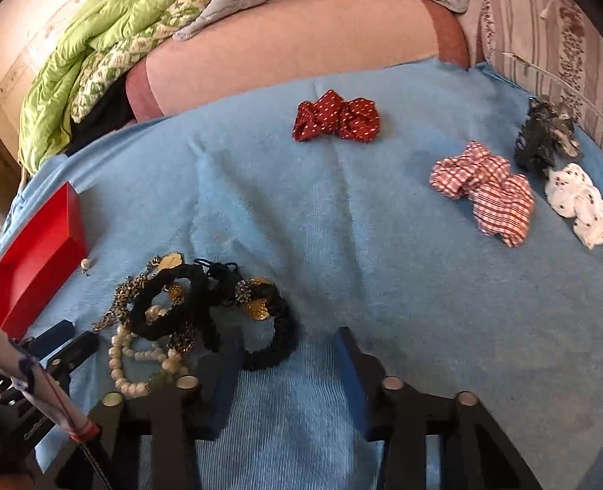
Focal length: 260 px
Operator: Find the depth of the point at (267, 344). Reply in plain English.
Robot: The distance between the lens and the point at (267, 344) is 13.4 centimeters.
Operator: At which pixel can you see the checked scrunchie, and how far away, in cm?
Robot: (487, 190), 13.8 centimeters
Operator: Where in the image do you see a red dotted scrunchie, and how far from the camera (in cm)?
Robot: (337, 118), 22.7 centimeters
